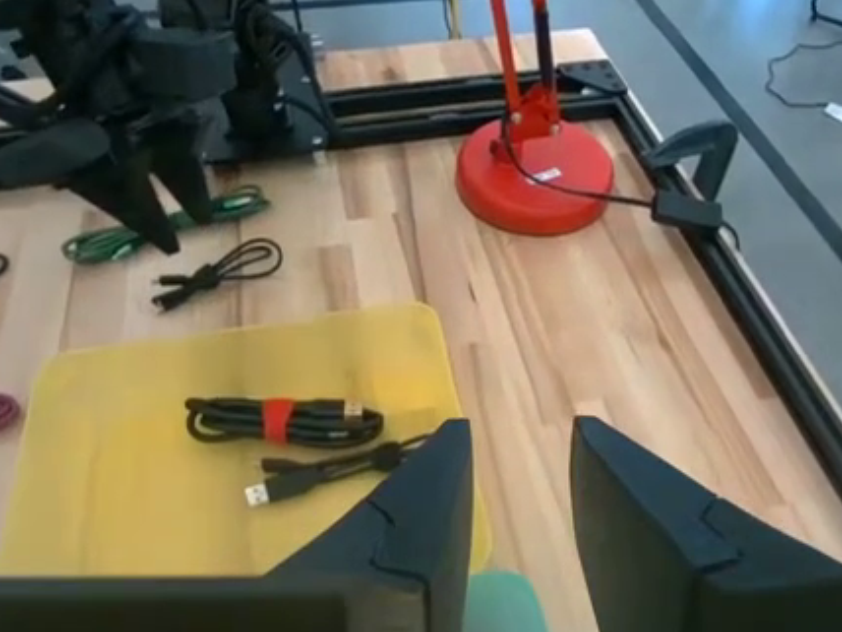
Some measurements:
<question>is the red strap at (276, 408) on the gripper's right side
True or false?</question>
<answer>false</answer>
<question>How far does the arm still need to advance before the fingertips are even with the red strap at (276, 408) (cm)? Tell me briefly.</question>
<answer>Still 28.3 centimeters.</answer>
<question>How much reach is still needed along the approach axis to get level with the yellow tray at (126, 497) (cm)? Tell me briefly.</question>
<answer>25.3 centimeters or so.</answer>
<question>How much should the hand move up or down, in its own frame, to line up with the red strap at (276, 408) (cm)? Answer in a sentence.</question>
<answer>Move the gripper 13.9 centimeters down.</answer>
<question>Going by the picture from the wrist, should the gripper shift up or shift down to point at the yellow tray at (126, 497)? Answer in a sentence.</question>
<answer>Nudge it down.</answer>
